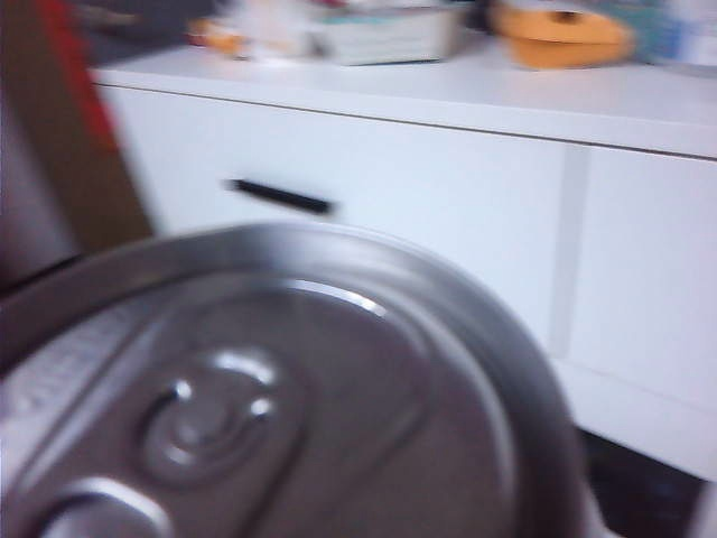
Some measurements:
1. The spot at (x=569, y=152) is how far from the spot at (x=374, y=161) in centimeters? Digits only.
16.8
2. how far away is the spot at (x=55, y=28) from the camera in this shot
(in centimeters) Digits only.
164.4
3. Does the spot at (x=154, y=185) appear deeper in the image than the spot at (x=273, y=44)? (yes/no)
Yes.
